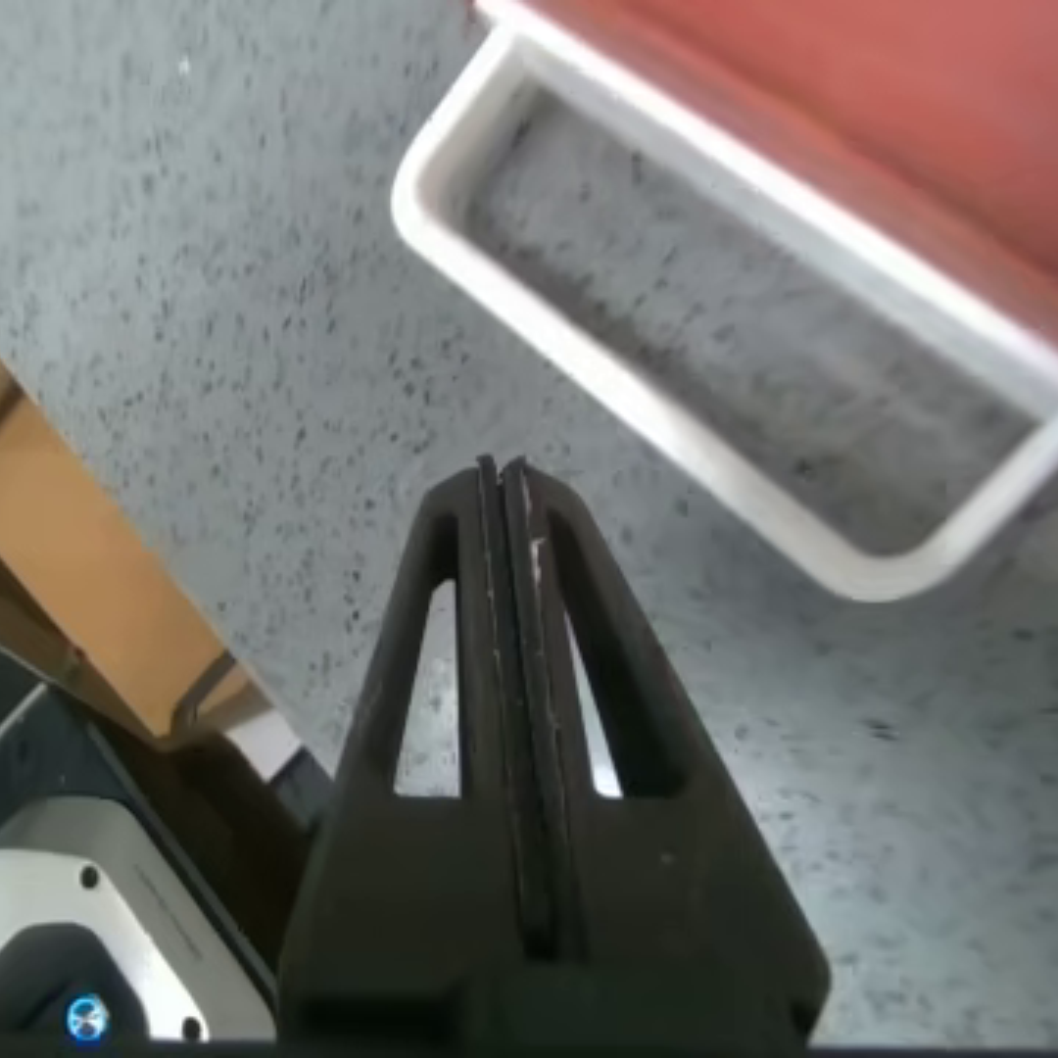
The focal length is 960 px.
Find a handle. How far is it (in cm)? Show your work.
Position in the image: (530, 57)
Edges: (423, 127), (1014, 513)
Size in the image = √((1014 − 423)² + (513 − 127)²) = 706 px
True size ≈ 14.8 cm
Distance = focal length × true size / size in the image = 960 × 14.8 / 706 = 20.1 cm
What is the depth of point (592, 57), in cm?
19.1
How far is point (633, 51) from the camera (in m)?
0.187
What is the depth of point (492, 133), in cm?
25.1
